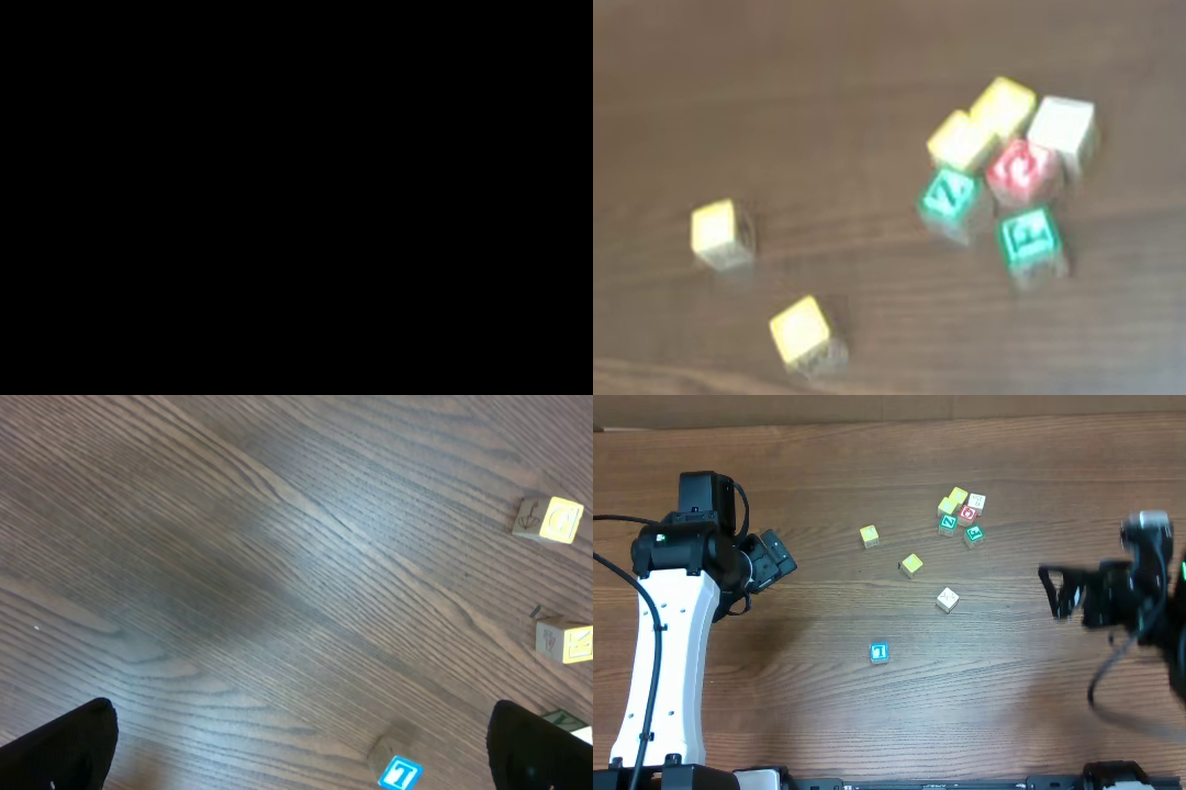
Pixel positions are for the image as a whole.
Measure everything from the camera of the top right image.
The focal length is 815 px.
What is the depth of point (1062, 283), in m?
0.45
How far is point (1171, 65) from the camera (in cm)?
48.6
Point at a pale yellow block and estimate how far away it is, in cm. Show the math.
Location: (806, 329)
Endpoints: (785, 308), (827, 373)
Apparent span = √((827 - 785)² + (373 - 308)²) = 77 px
Real span ≈ 4.5 cm
Depth = focal length · real span / apparent span = 815 · 4.5 / 77 = 47.6 cm
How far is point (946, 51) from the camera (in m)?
0.56
